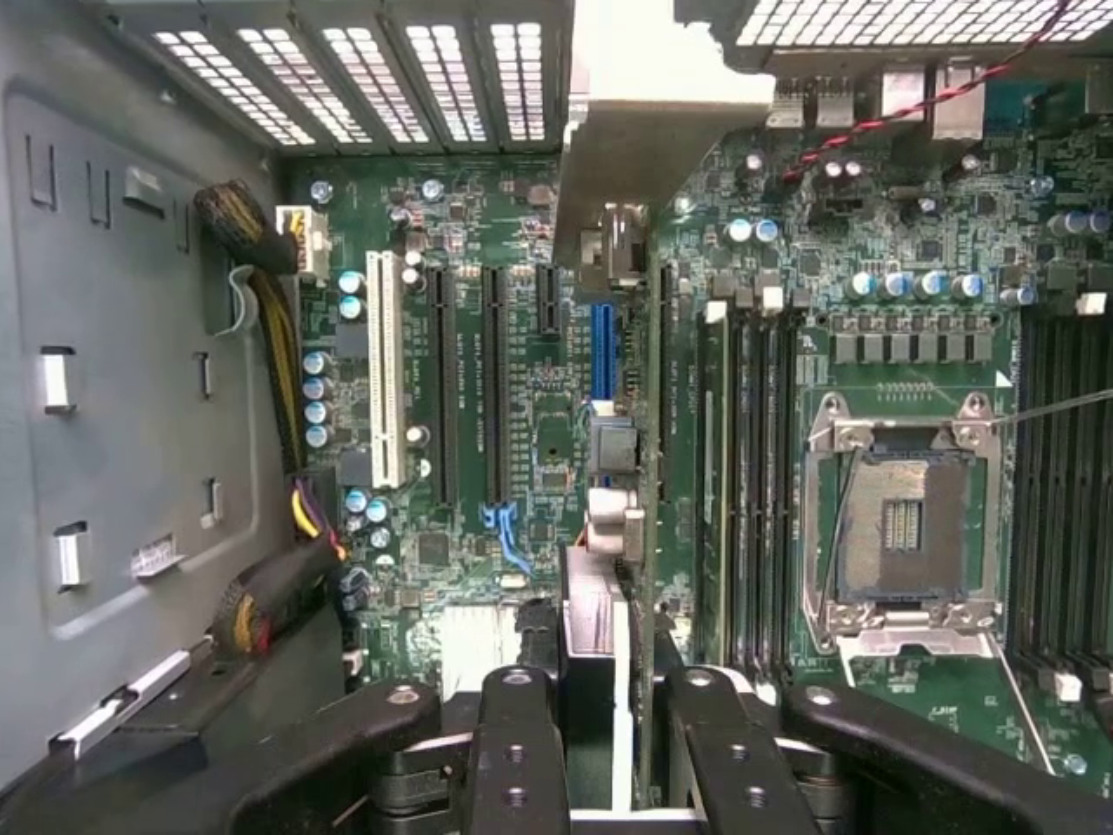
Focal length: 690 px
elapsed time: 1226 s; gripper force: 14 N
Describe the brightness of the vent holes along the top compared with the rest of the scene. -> Much brighter, nearly white
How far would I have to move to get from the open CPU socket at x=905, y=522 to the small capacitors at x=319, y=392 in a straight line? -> 229 mm
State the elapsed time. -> 1226 s
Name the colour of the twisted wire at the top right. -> Red and black
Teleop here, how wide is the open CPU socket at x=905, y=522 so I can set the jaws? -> 76 mm
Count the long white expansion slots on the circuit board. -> There is one long white expansion slot.
